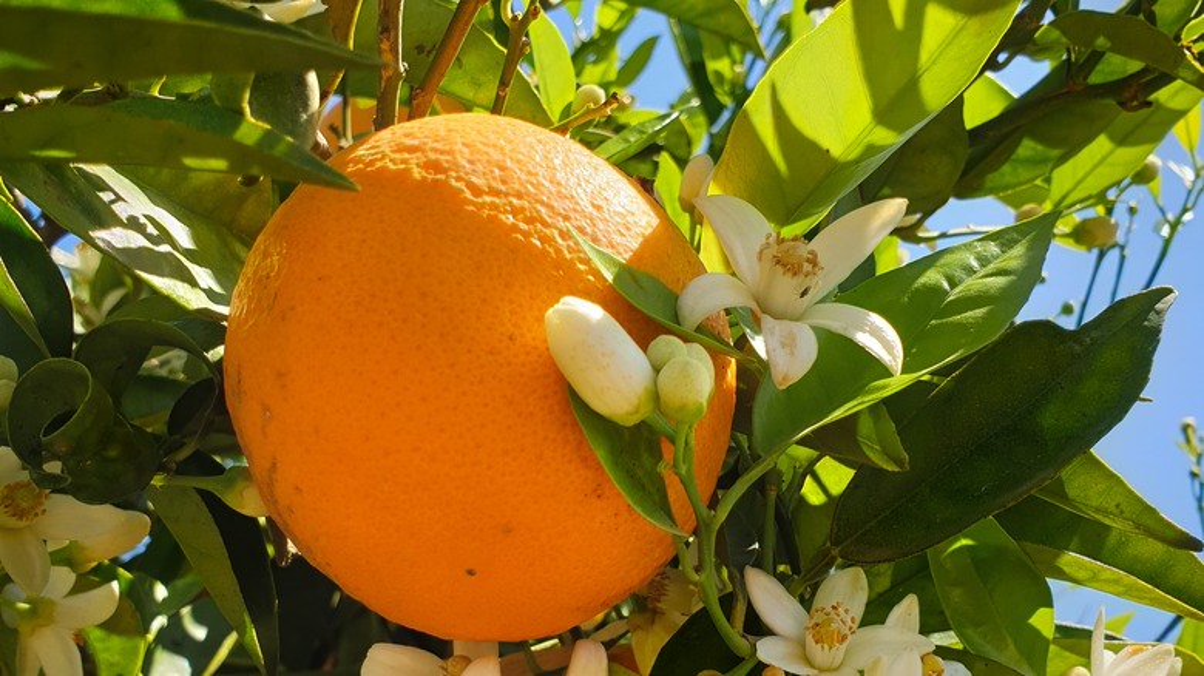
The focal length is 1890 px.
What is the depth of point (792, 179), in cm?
30.6
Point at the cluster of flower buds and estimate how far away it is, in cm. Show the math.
Pixel: (627, 366)
Edges: (544, 326), (707, 403)
Size in the image = sqrt((707 - 544)^2 + (403 - 326)^2) = 180 px
Physical size: about 2.5 cm
Depth = focal length * physical size / size in the image = 1890 * 2.5 / 180 = 26.2 cm
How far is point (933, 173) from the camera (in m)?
0.392
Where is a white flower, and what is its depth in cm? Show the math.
Pixel: (794, 283)
Edges: (693, 280), (897, 334)
Size in the image = sqrt((897 - 693)^2 + (334 - 280)^2) = 211 px
Physical size: about 3.2 cm
Depth = focal length * physical size / size in the image = 1890 * 3.2 / 211 = 28.7 cm
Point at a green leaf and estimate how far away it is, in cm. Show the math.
Pixel: (1002, 429)
Edges: (842, 550), (1172, 297)
Size in the image = sqrt((1172 - 842)^2 + (550 - 297)^2) = 416 px
Physical size: about 6.7 cm
Depth = focal length * physical size / size in the image = 1890 * 6.7 / 416 = 30.4 cm
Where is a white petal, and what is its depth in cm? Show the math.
Pixel: (854, 239)
Edges: (812, 290), (897, 198)
Size in the image = sqrt((897 - 812)^2 + (290 - 198)^2) = 125 px
Physical size: about 2.0 cm
Depth = focal length * physical size / size in the image = 1890 * 2.0 / 125 = 30.2 cm
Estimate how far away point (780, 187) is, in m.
0.307
